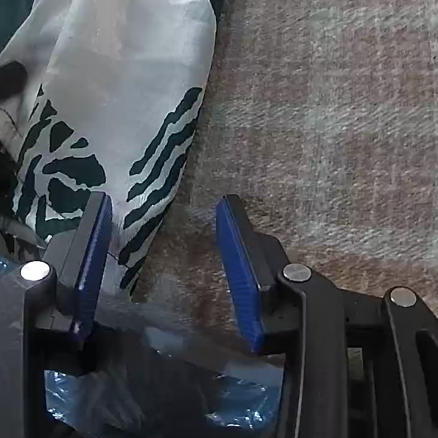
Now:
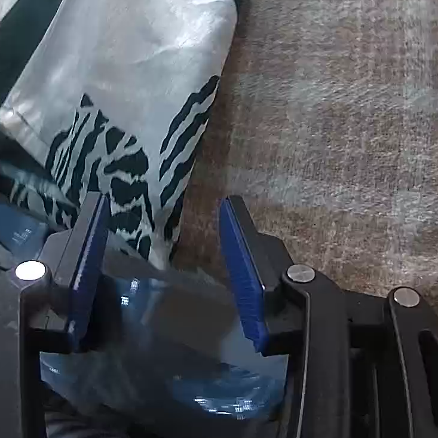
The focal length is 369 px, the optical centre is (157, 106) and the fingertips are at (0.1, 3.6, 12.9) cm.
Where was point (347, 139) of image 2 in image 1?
[375, 175]
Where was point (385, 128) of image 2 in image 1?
[417, 159]
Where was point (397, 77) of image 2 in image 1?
[426, 97]
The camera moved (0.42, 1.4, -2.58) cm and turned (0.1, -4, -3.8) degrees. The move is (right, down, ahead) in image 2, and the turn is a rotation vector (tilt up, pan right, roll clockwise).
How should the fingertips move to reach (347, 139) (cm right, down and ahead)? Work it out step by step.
Same point in image 1: (375, 175)
Lens distortion: too large to triangulate
Depth ≈ 11.8 cm
Right of the camera ≈ 6.7 cm
Down from the camera ≈ 1.2 cm
Offset = (right, down, depth) − fingertips = (6.7, 1.2, 11.8) − (0.1, 3.6, 12.9) = (6.6, -2.4, -1.1) cm
Would the fingertips close on that exact spot? no
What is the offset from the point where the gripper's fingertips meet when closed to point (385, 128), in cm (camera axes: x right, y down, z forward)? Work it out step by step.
Same point in image 1: (417, 159)
Lens distortion: too large to triangulate
Depth ≈ 11.1 cm
Right of the camera ≈ 8.0 cm
Down from the camera ≈ 0.8 cm
Offset = (right, down, depth) − fingertips = (8.0, 0.8, 11.1) − (0.1, 3.6, 12.9) = (7.9, -2.8, -1.8) cm
Would the fingertips close on that exact spot? no
